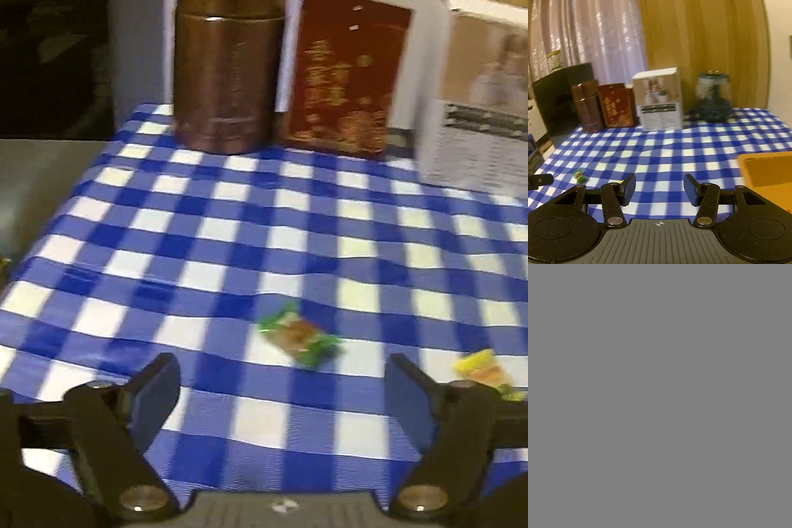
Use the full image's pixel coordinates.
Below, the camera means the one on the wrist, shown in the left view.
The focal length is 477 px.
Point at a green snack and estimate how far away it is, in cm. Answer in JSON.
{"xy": [297, 336], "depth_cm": 27.6}
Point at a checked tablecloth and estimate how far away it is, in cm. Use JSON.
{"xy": [359, 238], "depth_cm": 38.1}
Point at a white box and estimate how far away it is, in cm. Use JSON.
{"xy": [497, 97], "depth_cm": 40.3}
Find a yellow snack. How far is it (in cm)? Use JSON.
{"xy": [486, 367], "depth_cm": 27.2}
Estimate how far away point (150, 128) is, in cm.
50.6
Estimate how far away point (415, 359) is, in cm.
28.5
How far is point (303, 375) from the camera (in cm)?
26.9
